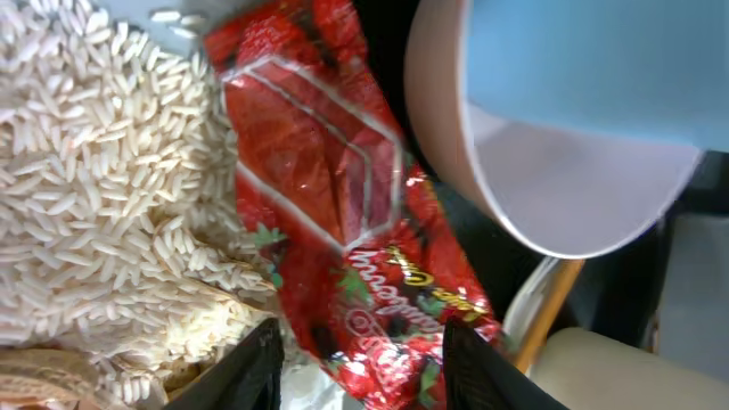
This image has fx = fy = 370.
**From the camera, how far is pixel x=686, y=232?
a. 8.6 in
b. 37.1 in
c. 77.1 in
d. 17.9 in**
a

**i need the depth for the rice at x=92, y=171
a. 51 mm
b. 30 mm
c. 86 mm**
c

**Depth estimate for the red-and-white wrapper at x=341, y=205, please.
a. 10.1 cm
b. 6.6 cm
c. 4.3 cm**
a

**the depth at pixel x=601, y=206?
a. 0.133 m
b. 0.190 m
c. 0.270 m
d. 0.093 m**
a

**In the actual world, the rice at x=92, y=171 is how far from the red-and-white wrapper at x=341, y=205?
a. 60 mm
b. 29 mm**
a

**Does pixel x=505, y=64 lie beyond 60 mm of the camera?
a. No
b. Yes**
b

